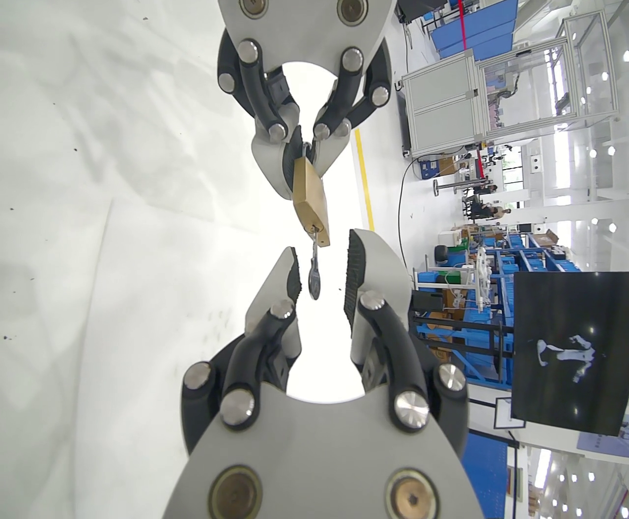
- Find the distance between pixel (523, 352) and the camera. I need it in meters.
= 1.813
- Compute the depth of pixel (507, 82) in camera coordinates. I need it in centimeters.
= 230.6
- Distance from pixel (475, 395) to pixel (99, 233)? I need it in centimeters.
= 339.6
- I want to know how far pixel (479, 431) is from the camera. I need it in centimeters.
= 257.8
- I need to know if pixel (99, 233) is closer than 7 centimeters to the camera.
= No
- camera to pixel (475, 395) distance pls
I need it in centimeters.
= 245.9
